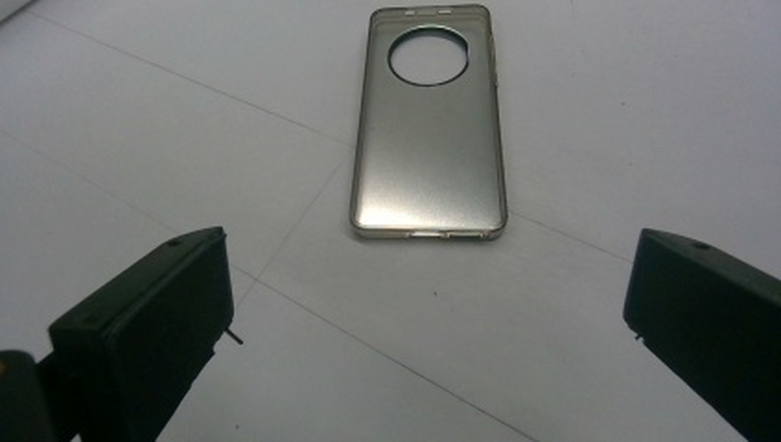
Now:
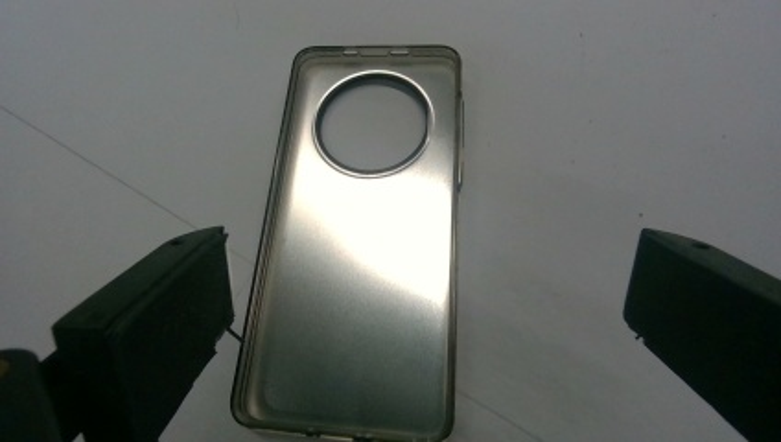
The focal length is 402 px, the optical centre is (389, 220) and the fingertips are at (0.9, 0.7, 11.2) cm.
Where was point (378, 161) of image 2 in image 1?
[435, 79]
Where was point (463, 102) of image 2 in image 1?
[492, 38]
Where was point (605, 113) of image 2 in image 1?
[593, 46]
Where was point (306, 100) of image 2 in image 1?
[380, 45]
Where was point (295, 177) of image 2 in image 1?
[376, 90]
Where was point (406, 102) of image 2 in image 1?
[450, 45]
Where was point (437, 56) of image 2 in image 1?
[472, 13]
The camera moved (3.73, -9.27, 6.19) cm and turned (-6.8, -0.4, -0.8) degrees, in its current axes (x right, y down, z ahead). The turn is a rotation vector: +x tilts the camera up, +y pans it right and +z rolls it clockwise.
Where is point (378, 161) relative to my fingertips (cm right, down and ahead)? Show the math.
Same point in image 1: (435, 79)
Lens distortion: small
Without the rotation = (435, 79) rotated by (6.8, 0.4, 0.8) degrees = (443, 23)
Parallax in y = 23 − 161 = -138 px
Pixels from centre = 23 − 220 = -197 px
Depth = (focal length × move down − pixels from centre × move ahead) / parallax = (402 × (-9.27) − (-197) × 6.19) / (-138) = (-3726.54 − (-1219.43)) / (-138) = -2507.11 / (-138) = 18.2 cm
Right of the camera = (x − centre x) × depth / focal length = (378 − 389) × 18.2 / 402 = -0.5 cm
Down from the camera = (y − centre y) × depth / focal length = (161 − 220) × 18.2 / 402 = -2.7 cm
Offset = (right, down, depth) − fingertips = (-0.5, -2.7, 18.2) − (0.9, 0.7, 11.2) = (-1.4, -3.4, 7.0) cm
Is that point where the fingertips would close? no
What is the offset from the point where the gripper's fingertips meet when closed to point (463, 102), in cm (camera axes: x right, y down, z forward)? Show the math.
Same point in image 1: (492, 38)
Lens distortion: small
Without the rotation = (492, 38) rotated by (6.8, 0.4, 0.8) degrees = (505, -22)
Parallax in y = -22 − 102 = -124 px
Pixels from centre = -22 − 220 = -242 px
Depth = (focal length × move down − pixels from centre × move ahead) / parallax = (402 × (-9.27) − (-242) × 6.19) / (-124) = (-3726.54 − (-1497.98)) / (-124) = -2228.56 / (-124) = 18.0 cm
Right of the camera = (x − centre x) × depth / focal length = (463 − 389) × 18.0 / 402 = 3.3 cm
Down from the camera = (y − centre y) × depth / focal length = (102 − 220) × 18.0 / 402 = -5.3 cm
Offset = (right, down, depth) − fingertips = (3.3, -5.3, 18.0) − (0.9, 0.7, 11.2) = (2.4, -6.0, 6.8) cm
Is that point where the fingertips would close? no
